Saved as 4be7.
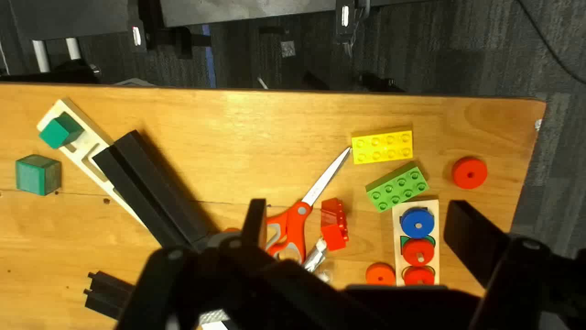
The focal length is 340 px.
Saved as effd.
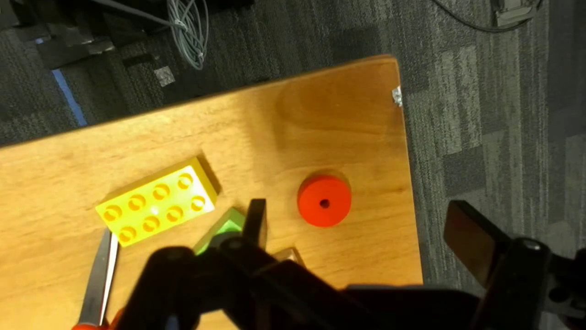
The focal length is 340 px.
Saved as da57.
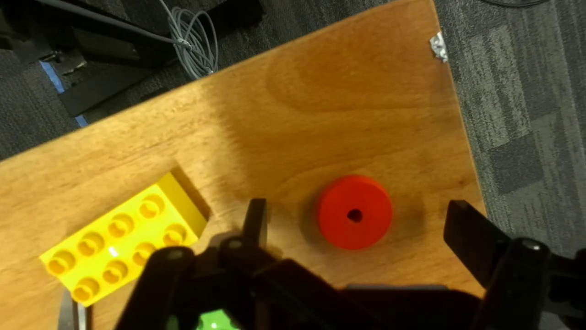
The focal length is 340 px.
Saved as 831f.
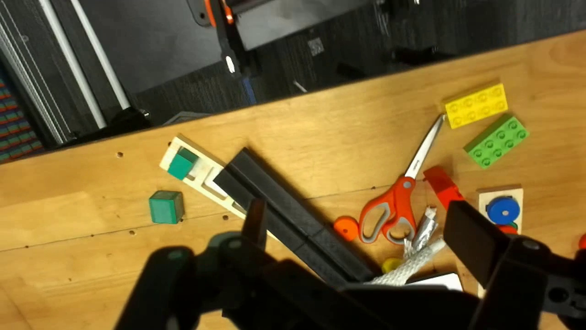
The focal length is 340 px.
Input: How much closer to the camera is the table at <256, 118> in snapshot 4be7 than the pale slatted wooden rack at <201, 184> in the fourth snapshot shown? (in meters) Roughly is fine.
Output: 0.10 meters.
